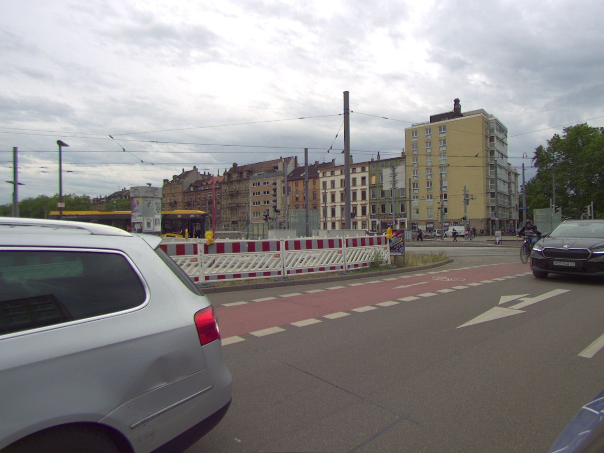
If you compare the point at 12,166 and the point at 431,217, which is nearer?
the point at 12,166

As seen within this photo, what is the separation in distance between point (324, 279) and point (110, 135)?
13193 millimetres

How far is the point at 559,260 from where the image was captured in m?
9.69

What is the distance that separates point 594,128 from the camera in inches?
2703

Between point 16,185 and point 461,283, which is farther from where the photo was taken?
point 16,185

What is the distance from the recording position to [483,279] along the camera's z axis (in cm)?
995

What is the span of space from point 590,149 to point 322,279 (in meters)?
74.3

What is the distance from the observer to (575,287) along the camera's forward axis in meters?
8.63

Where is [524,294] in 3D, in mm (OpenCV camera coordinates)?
(4600, 1345, 7865)

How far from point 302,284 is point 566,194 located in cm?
7757

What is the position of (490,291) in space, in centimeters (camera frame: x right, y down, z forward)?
(406, 134, 815)

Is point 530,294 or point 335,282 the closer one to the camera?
point 530,294

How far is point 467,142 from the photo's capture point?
7393 centimetres

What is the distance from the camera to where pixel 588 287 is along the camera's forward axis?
864cm

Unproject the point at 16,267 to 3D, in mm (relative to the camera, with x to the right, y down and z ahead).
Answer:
(-1262, 177, 1633)

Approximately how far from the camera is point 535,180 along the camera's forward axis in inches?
2951

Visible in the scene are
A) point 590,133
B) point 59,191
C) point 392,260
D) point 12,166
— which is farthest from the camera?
point 590,133

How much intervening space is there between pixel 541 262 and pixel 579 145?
78.7 m

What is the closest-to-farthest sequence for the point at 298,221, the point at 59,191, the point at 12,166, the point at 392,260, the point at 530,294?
the point at 530,294 → the point at 392,260 → the point at 59,191 → the point at 12,166 → the point at 298,221

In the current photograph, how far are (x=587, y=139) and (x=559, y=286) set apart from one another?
75.2m

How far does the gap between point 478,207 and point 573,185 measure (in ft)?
53.1

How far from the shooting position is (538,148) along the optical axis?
7497 cm

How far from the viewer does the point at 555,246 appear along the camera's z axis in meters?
9.68
